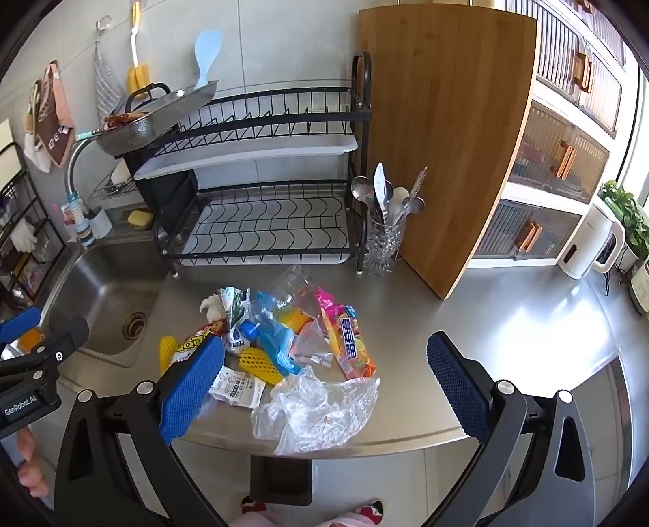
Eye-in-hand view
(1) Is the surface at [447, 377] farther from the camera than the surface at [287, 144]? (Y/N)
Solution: N
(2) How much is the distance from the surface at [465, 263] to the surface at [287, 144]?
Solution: roughly 32.7 centimetres
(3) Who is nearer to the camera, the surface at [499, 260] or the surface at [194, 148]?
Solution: the surface at [194, 148]
